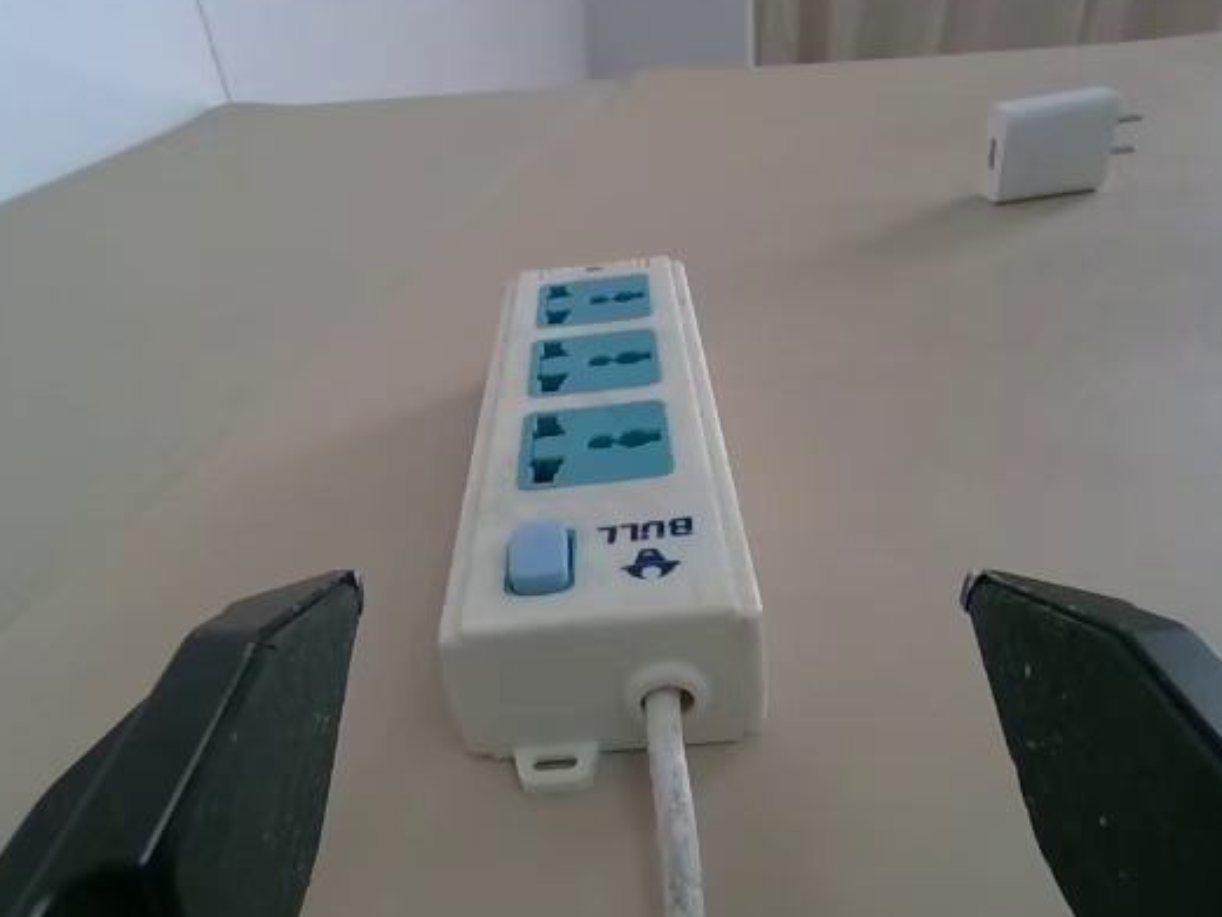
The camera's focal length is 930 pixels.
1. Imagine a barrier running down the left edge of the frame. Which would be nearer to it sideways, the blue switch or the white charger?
The blue switch
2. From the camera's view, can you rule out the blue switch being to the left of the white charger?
No
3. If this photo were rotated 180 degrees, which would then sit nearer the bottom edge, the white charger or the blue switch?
The white charger
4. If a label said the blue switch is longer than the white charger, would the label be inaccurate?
Yes
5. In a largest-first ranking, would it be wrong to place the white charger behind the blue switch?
Yes
